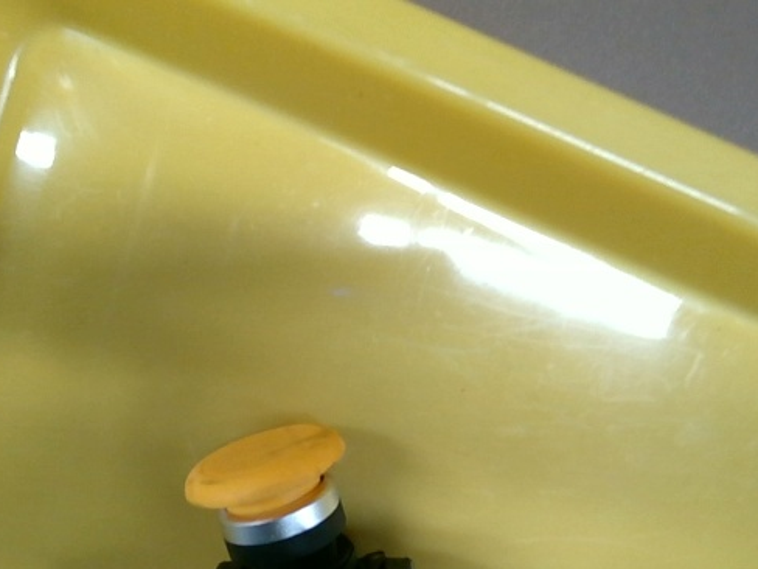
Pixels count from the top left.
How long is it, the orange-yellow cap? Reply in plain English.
From one end to the other, the orange-yellow cap is roughly 1.4 inches.
